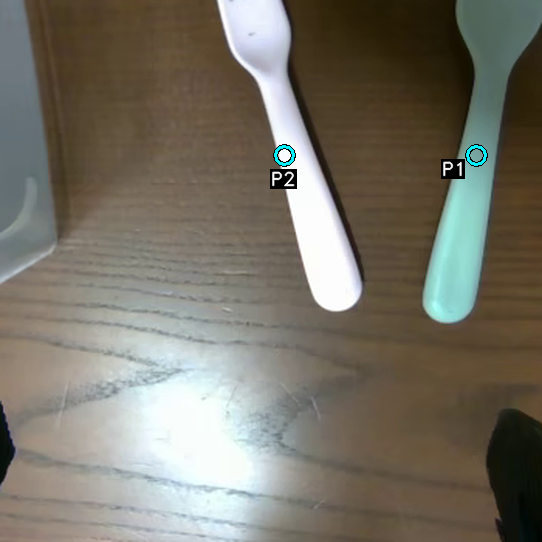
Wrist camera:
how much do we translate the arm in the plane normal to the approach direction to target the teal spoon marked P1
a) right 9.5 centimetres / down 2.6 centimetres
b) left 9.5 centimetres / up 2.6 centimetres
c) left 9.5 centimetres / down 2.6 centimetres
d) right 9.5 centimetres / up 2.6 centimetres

d

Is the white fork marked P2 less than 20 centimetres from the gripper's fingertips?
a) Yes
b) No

a

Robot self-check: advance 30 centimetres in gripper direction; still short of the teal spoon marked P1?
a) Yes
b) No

b

